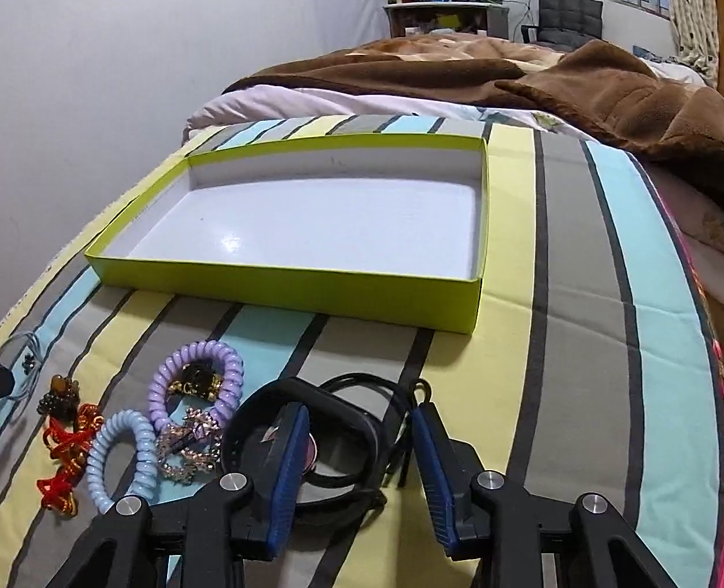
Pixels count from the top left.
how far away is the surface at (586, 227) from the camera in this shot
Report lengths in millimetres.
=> 197 millimetres.
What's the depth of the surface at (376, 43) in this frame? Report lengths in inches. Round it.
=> 36 inches.
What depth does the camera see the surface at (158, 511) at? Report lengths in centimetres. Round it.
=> 6 centimetres.
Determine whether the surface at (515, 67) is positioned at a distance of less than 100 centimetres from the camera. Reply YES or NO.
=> YES.
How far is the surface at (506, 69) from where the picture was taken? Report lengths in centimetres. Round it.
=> 59 centimetres.
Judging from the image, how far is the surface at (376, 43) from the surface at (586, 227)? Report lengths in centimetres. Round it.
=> 104 centimetres.
